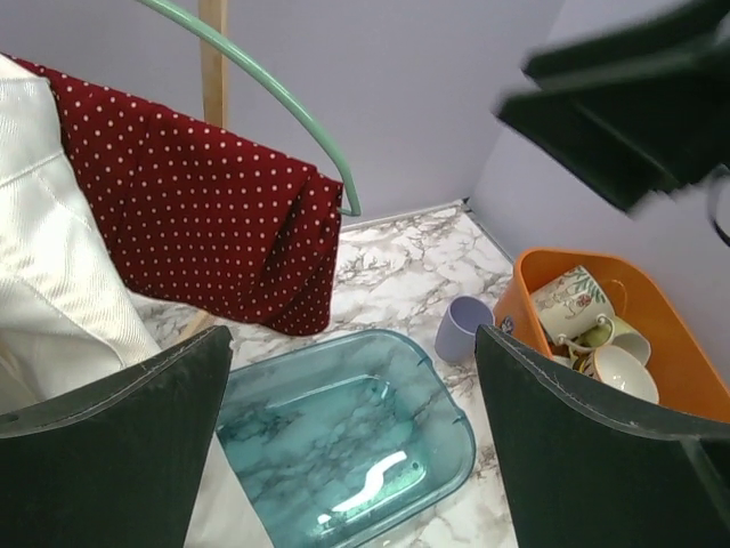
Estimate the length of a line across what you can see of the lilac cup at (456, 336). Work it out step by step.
Real size ≈ 11.9 cm
Edge pixels: (442, 359), (479, 300)
Size in the image = √((479 − 442)² + (359 − 300)²) = 70 px
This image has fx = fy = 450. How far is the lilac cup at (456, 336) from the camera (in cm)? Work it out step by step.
Distance from the camera = focal length × real size / size in the image = 450 × 11.9 / 70 = 76.5 cm
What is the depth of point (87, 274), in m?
0.175
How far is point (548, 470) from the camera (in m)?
0.090
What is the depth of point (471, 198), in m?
1.127
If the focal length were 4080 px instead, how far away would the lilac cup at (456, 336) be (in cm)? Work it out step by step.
Distance from the camera = focal length × real size / size in the image = 4080 × 11.9 / 70 = 693.6 cm
